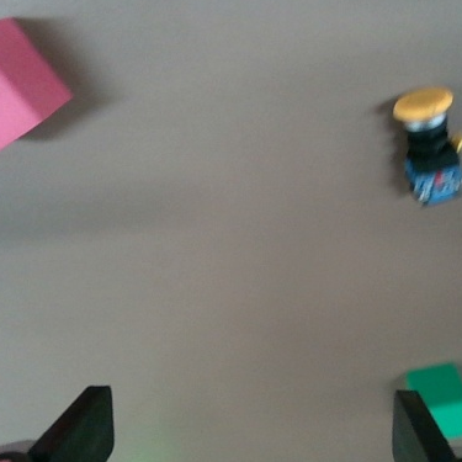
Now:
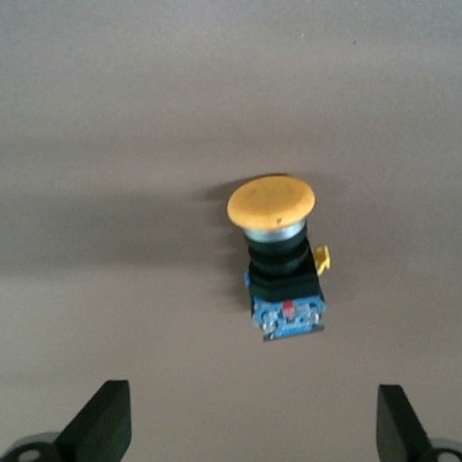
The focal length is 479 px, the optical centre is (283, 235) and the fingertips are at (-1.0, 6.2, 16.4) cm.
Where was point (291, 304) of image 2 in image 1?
[440, 177]
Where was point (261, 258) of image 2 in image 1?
[417, 143]
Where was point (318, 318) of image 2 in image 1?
[459, 186]
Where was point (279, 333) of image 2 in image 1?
[432, 200]
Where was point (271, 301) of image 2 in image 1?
[426, 175]
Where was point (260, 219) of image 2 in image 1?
[416, 112]
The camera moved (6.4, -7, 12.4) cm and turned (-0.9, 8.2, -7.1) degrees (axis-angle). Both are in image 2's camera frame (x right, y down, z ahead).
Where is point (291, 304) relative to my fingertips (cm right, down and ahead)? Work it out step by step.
Match in image 1: (440, 177)
Lens distortion: small
Corrected for the turn = (440, 177) rotated by (0.9, -8.2, 7.1) degrees = (373, 187)
Disparity in y = 187 - 304 = -117 px
Pixels from centre = 187 - 235 = -48 px
Depth = (focal length * move down - pixels from centre * move ahead) / disparity = (479 * (-7) - (-48) * 12.4) / (-117) = (-3353 - (-595.2)) / (-117) = -2757.8 / (-117) = 23.6 cm
Right of the camera = (x - centre x) * depth / focal length = (291 - 283) * 23.6 / 479 = 0.4 cm
Down from the camera = (y - centre y) * depth / focal length = (304 - 235) * 23.6 / 479 = 3.4 cm
Offset = (right, down, depth) - fingertips = (0.4, 3.4, 23.6) - (-1.0, 6.2, 16.4) = (1.4, -2.8, 7.2) cm
If I closed now, would that point be between the fingertips? no
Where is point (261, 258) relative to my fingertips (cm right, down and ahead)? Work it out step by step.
Match in image 1: (417, 143)
Lens distortion: small
Corrected for the turn = (417, 143) rotated by (0.9, -8.2, 7.1) degrees = (356, 151)
Disparity in y = 151 - 258 = -107 px
Pixels from centre = 151 - 235 = -84 px
Depth = (focal length * move down - pixels from centre * move ahead) / disparity = (479 * (-7) - (-84) * 12.4) / (-107) = (-3353 - (-1041.6)) / (-107) = -2311.4 / (-107) = 21.6 cm
Right of the camera = (x - centre x) * depth / focal length = (261 - 283) * 21.6 / 479 = -1.0 cm
Down from the camera = (y - centre y) * depth / focal length = (258 - 235) * 21.6 / 479 = 1.0 cm
Offset = (right, down, depth) - fingertips = (-1.0, 1.0, 21.6) - (-1.0, 6.2, 16.4) = (0.0, -5.2, 5.2) cm
If I closed now, would that point be between the fingertips? no
